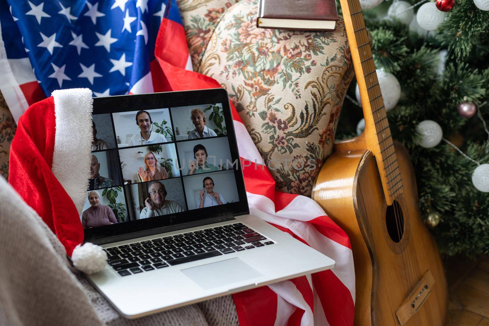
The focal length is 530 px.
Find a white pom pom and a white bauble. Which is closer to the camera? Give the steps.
White pom pom: at (89, 258), depth ~ 75.9 cm
White bauble: at (385, 89), depth ~ 123.9 cm
Depths: 75.9 < 123.9
Closer to the camera: white pom pom
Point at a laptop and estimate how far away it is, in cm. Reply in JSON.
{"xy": [178, 206], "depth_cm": 91.9}
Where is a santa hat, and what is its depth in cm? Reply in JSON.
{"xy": [58, 167], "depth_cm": 85.1}
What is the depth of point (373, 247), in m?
0.959
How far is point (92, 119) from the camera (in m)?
0.881
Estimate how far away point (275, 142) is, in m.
1.055
